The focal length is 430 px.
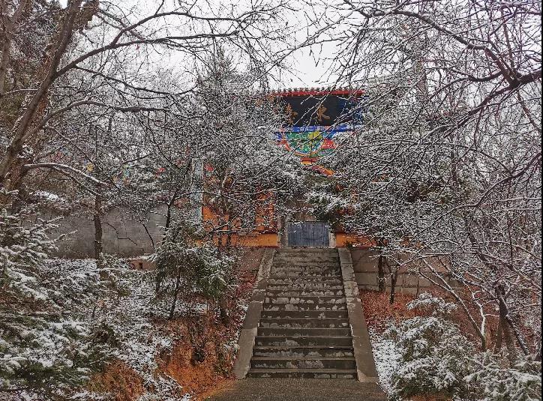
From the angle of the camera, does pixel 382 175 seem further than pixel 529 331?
Yes

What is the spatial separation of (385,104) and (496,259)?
5.26ft

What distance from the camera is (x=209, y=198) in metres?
10.3

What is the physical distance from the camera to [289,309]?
10234 mm

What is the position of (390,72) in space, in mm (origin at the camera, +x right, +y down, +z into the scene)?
(992, -1070, 3590)

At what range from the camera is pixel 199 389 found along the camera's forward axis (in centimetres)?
737

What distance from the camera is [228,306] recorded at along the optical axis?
32.2 ft

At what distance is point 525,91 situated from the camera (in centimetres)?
338

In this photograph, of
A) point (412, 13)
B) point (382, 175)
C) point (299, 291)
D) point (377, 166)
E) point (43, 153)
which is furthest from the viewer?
point (299, 291)

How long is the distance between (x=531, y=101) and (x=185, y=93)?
315 cm

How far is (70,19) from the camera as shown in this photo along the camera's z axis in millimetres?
4062

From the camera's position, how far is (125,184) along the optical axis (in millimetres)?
8664

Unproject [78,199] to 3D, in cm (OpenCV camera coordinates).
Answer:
(-455, -4, 1012)

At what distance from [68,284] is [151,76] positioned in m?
4.73

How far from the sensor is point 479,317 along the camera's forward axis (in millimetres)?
9711

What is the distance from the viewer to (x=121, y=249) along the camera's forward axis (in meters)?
13.3

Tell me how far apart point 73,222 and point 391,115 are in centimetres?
1124

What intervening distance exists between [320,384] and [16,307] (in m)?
5.27

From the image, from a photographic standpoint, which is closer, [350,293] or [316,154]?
[316,154]

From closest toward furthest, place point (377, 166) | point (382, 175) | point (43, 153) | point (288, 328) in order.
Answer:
point (377, 166), point (382, 175), point (43, 153), point (288, 328)

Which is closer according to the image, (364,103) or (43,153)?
(364,103)

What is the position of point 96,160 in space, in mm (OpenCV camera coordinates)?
(-2481, -574, 6094)

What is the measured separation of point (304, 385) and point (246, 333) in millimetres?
2086
